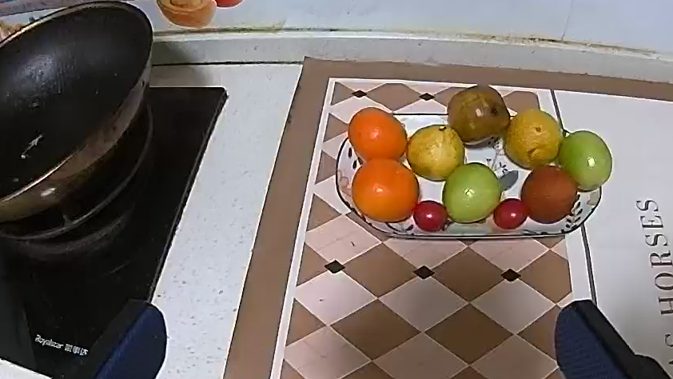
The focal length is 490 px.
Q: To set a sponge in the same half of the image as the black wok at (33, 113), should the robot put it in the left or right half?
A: Left.
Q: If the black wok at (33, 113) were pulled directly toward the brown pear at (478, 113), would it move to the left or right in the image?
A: Right.
